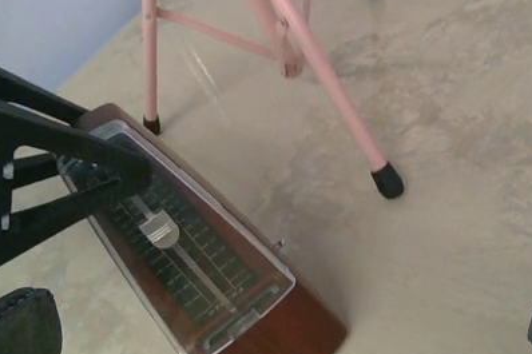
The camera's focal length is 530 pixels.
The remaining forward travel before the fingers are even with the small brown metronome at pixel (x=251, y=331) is 0.142 metres.
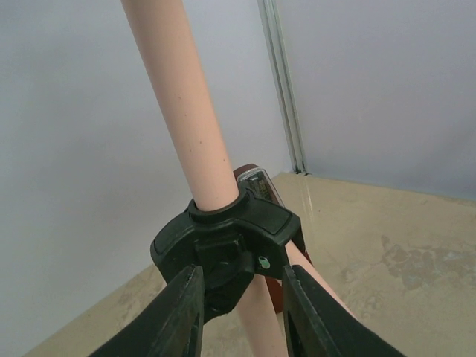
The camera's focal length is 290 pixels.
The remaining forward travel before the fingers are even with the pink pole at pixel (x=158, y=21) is 0.030 metres.
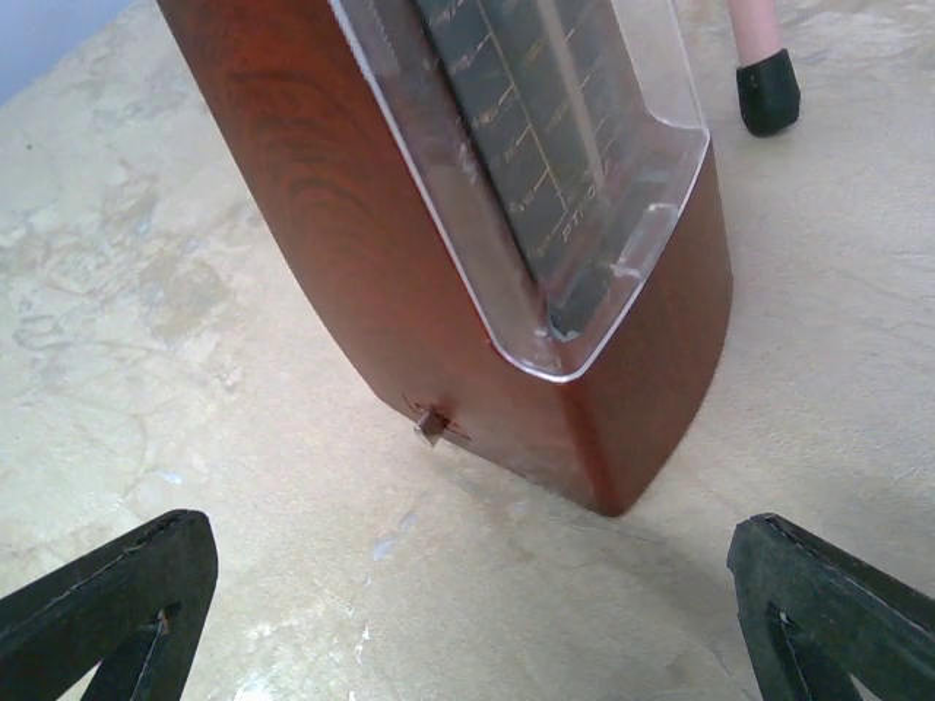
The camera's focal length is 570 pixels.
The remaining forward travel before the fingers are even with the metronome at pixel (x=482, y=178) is 0.027 metres.
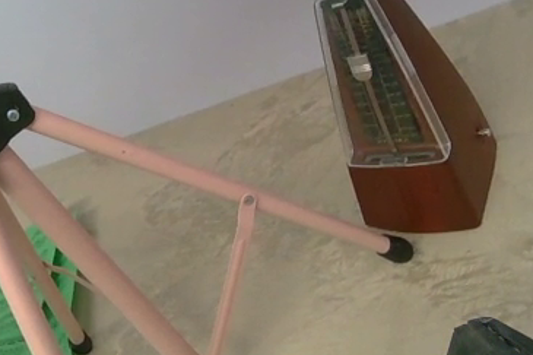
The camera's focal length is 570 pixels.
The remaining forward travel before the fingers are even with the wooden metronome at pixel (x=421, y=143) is 0.301 metres.
